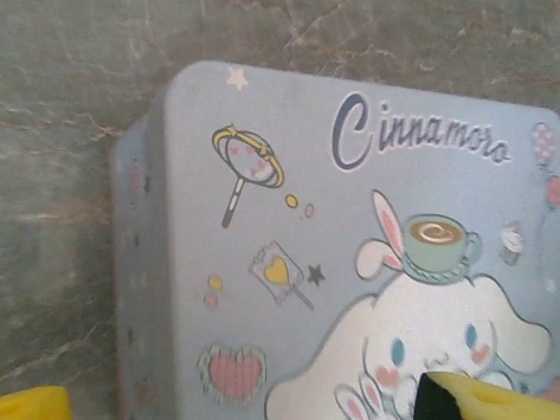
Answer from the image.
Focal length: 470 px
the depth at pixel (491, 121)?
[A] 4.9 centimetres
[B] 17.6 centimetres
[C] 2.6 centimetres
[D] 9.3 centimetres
B
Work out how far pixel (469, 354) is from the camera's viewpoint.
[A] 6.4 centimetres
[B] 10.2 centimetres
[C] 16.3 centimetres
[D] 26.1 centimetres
C
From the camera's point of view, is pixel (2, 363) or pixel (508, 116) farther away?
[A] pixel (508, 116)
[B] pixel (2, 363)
A
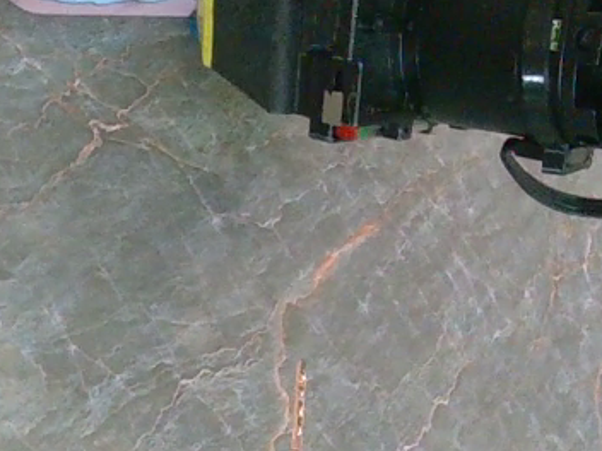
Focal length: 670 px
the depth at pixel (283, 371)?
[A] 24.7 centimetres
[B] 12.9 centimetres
A
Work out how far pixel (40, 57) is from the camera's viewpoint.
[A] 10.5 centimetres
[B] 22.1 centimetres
B
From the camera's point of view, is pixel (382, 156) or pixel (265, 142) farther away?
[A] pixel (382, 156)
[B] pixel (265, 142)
A
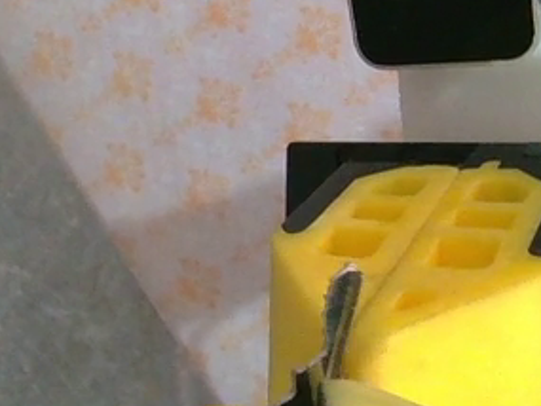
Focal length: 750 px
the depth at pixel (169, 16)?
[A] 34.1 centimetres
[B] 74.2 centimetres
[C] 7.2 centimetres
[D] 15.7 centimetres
B
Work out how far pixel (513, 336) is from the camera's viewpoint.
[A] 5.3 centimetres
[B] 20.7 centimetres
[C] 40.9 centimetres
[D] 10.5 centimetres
D
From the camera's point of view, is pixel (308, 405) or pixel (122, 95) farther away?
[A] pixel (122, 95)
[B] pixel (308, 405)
A
